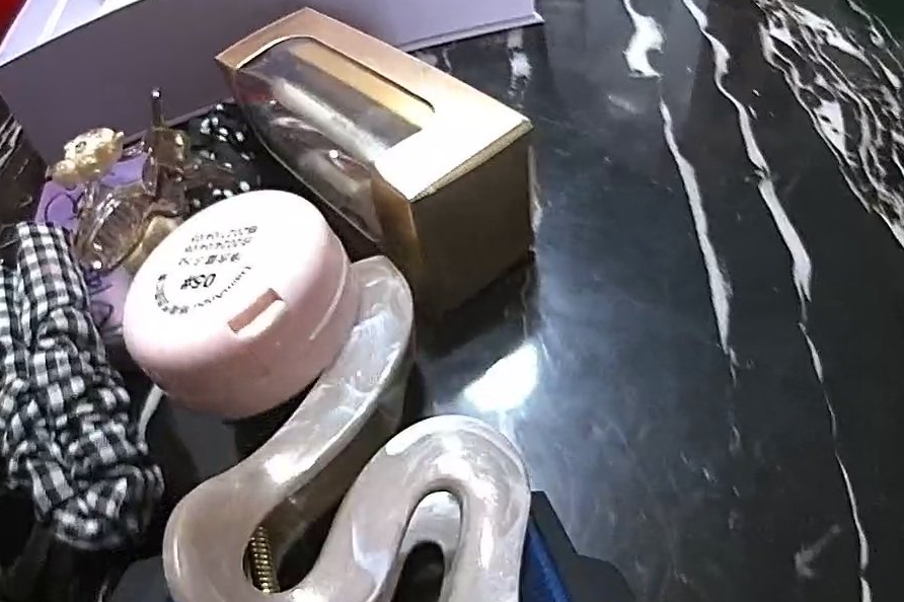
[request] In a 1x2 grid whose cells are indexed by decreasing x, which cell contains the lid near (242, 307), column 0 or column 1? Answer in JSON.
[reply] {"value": "column 1"}
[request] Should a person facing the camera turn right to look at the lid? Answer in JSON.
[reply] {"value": "yes"}
